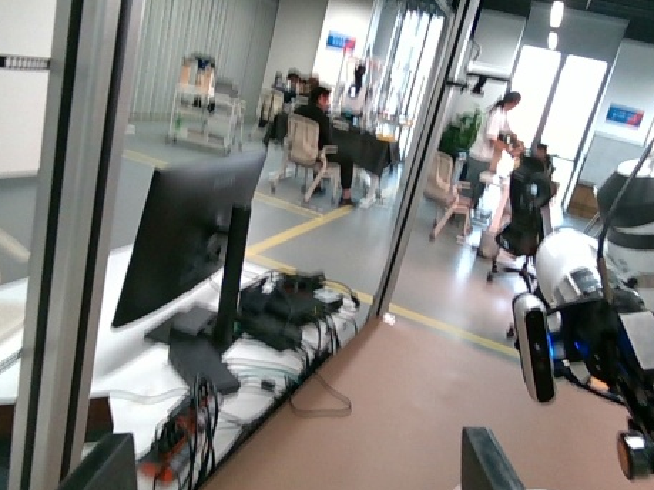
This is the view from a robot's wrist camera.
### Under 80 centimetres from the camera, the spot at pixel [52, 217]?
yes

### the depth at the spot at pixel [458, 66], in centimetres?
132.0 centimetres

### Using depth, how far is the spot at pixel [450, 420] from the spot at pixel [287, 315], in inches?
17.3 inches

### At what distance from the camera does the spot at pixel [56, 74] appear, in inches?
13.4 inches

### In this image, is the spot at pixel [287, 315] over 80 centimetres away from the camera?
yes

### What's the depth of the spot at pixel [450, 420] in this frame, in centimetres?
118.4 centimetres

